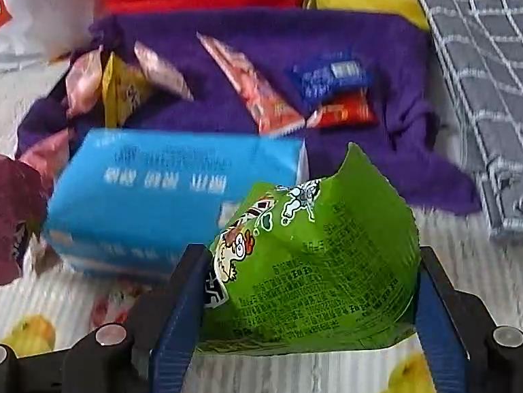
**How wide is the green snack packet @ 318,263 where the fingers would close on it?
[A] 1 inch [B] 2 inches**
[B] 2 inches

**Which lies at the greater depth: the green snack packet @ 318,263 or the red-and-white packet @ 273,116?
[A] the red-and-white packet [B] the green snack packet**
[A] the red-and-white packet

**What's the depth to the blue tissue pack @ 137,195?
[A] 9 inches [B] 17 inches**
[A] 9 inches

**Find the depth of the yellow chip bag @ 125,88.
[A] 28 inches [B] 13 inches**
[B] 13 inches

